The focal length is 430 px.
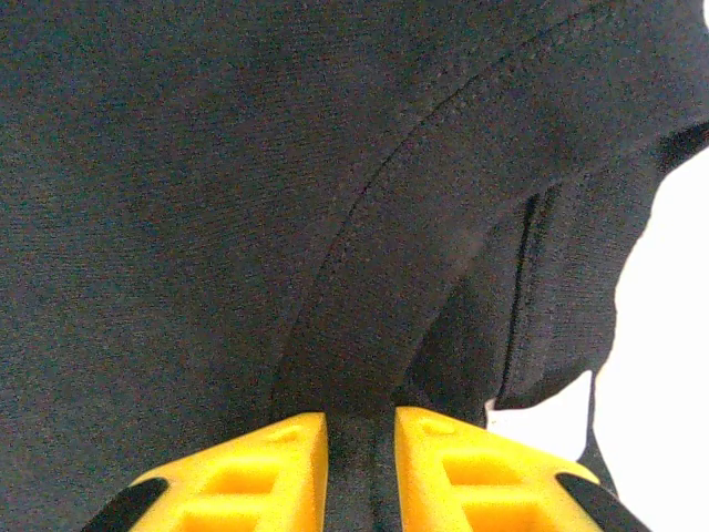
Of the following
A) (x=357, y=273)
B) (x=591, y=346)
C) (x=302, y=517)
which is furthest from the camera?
(x=591, y=346)

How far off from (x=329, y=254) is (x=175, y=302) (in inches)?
1.22

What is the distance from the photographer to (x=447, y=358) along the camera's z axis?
0.323 ft

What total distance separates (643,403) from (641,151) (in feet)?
0.228

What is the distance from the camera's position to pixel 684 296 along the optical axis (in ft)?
0.363

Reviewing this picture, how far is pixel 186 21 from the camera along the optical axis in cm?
7.0

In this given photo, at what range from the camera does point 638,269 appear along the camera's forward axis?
4.14 inches

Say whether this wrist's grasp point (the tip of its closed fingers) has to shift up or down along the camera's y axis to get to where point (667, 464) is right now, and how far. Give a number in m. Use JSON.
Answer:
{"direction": "down", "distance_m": 0.023}

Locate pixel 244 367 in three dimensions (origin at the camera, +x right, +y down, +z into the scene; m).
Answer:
(-0.023, 0.021, 0.089)

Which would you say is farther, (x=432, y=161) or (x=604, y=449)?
(x=604, y=449)

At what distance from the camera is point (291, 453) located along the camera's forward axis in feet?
0.234

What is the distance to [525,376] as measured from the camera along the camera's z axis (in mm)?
102

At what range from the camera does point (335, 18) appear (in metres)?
0.074

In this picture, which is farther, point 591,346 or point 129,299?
point 591,346

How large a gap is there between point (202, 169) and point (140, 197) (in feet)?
0.039

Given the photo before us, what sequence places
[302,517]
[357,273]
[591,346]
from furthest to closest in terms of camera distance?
[591,346] → [357,273] → [302,517]

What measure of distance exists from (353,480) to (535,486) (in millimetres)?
47

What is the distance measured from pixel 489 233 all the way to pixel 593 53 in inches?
1.45

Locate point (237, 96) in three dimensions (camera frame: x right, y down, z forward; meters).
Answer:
(-0.021, -0.029, 0.075)

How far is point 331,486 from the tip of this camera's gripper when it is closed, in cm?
1.5

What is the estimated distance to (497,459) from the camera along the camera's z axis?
7.0cm

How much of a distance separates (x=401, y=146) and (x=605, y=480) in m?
0.112

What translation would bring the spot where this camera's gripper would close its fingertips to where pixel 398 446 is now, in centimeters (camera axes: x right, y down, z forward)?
(0.7, 0.0, -0.7)

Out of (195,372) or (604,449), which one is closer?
(195,372)

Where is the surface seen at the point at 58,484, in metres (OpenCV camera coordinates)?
(-0.061, 0.045, 0.088)

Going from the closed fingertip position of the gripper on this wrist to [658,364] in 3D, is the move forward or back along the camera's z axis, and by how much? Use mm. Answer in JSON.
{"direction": "forward", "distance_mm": 22}

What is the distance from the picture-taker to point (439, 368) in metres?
0.099
